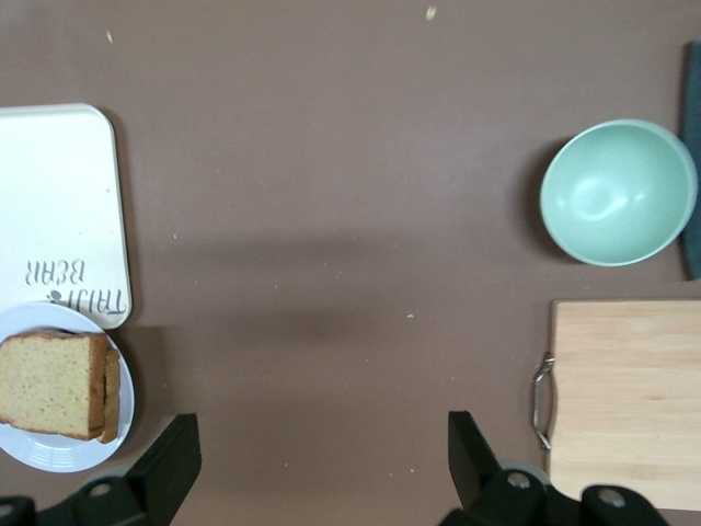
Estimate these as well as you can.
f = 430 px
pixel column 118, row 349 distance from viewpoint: 53 centimeters
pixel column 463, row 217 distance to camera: 46 centimeters
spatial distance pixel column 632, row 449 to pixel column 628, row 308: 16 centimeters
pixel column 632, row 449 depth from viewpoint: 47 centimeters
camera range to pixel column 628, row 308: 44 centimeters
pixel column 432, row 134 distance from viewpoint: 45 centimeters
